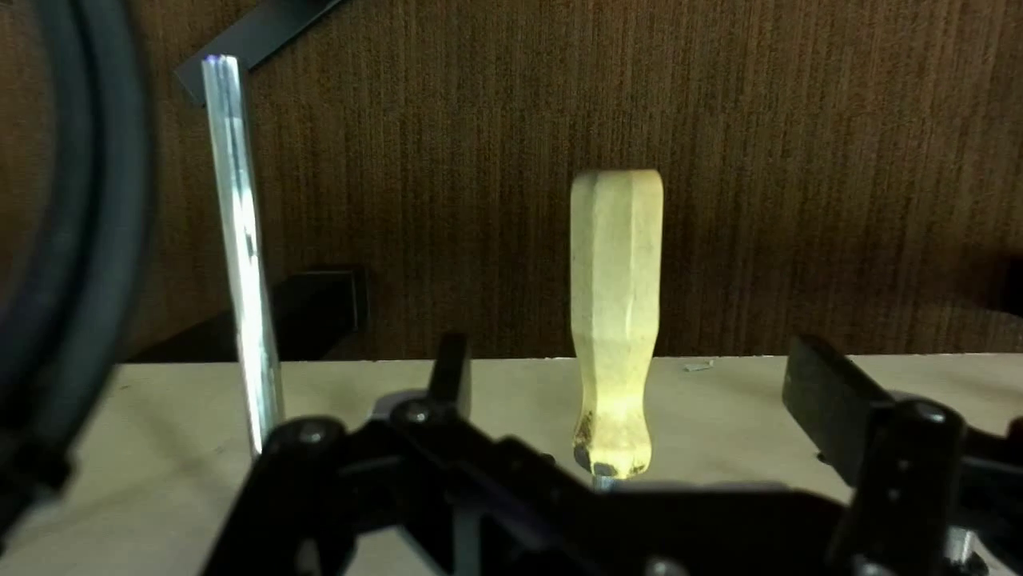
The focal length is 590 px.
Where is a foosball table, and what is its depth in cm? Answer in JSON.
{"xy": [512, 391], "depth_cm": 43.4}
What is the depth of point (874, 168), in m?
1.03
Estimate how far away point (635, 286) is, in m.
0.21
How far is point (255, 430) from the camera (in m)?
0.24
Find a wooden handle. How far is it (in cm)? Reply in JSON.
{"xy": [618, 265], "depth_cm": 21.0}
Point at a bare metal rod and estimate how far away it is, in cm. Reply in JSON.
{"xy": [243, 240], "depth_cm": 22.7}
